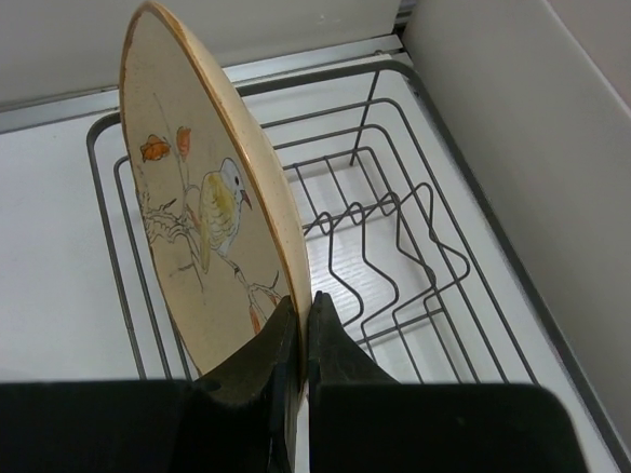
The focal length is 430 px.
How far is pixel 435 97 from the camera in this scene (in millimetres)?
507

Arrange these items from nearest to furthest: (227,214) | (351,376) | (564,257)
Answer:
(351,376) → (227,214) → (564,257)

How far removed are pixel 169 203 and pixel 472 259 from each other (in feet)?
0.892

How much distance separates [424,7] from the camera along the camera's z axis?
486 mm

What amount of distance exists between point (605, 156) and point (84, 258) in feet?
1.431

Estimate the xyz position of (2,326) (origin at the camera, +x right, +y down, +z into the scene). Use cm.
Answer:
(-24.1, 7.0, 32.8)

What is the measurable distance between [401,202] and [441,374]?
16.3 centimetres

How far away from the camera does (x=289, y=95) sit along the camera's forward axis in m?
0.453

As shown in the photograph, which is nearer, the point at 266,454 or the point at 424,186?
the point at 266,454

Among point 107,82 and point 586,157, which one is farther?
point 107,82

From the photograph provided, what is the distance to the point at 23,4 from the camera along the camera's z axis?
0.346 metres

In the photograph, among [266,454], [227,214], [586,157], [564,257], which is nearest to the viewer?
[266,454]

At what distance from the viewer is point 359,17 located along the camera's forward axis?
49.3cm

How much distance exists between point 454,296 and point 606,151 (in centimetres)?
17.2

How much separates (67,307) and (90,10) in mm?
251

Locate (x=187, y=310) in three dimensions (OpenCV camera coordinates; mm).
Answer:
(-77, 44, 256)

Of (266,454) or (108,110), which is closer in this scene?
(266,454)

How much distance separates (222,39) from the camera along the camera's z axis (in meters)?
0.448

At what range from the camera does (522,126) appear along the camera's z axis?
0.408 metres

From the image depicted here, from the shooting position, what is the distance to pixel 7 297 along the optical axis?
33.7 cm

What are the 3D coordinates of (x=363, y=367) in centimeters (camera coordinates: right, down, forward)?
(0.9, 2.6, 8.3)

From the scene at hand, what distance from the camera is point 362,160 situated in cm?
43.3

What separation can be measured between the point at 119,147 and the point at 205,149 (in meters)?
0.262
